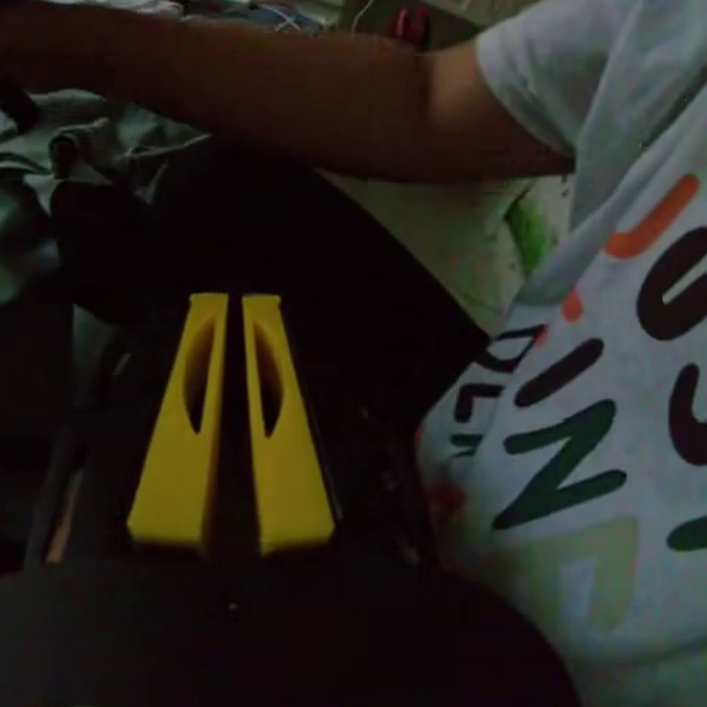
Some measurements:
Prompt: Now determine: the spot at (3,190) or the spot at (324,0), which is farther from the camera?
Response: the spot at (324,0)

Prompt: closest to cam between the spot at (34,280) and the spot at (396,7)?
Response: the spot at (34,280)

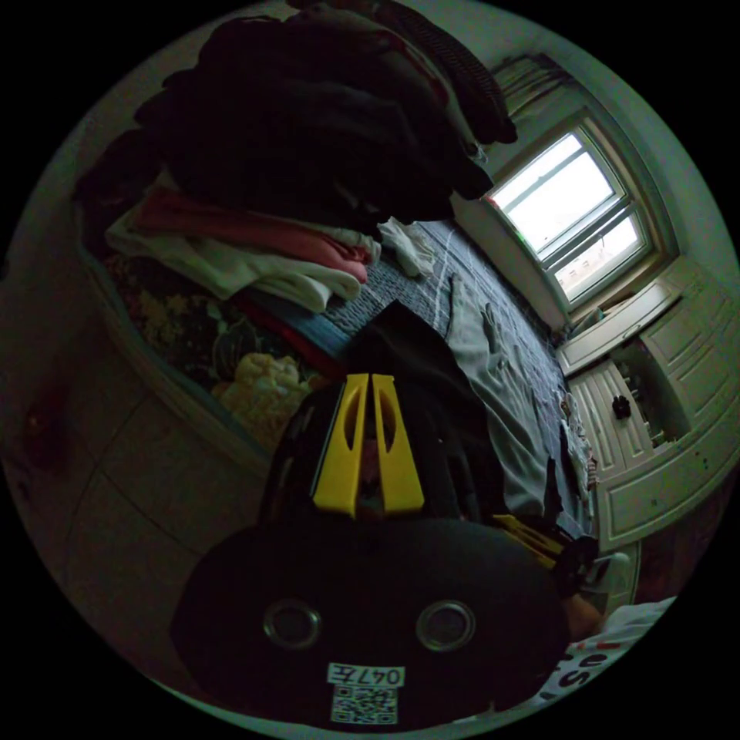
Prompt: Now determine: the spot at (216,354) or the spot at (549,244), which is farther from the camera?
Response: the spot at (549,244)

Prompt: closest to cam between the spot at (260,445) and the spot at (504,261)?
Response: the spot at (260,445)

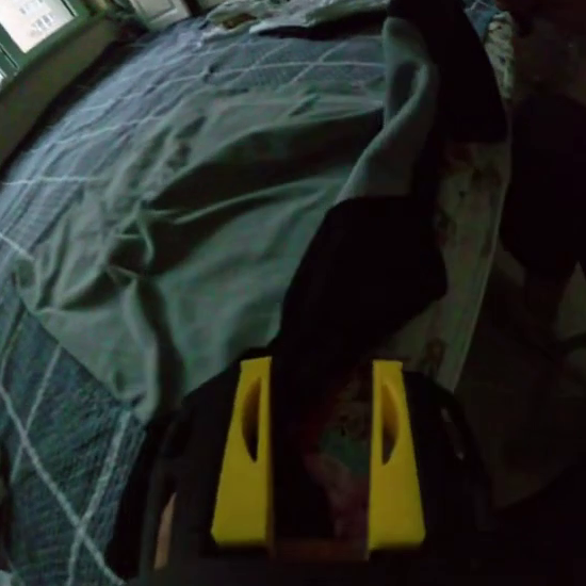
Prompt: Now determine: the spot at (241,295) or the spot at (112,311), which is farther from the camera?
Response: the spot at (112,311)

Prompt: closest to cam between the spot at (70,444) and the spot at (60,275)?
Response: the spot at (70,444)

